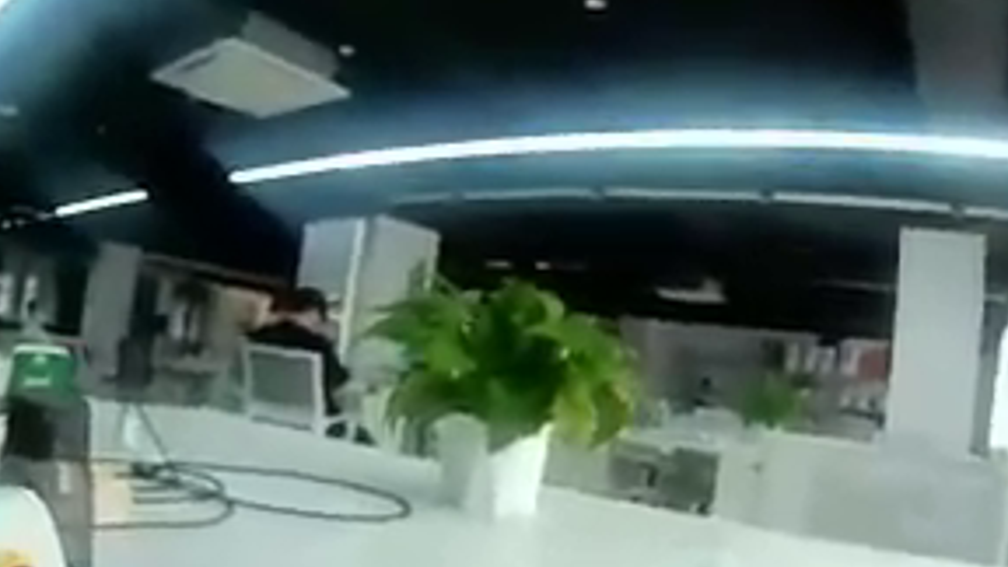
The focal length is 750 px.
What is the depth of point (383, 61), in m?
3.67
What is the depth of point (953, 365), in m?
4.72
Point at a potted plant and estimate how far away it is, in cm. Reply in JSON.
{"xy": [512, 369], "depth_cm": 93.5}
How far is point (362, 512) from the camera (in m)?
0.90
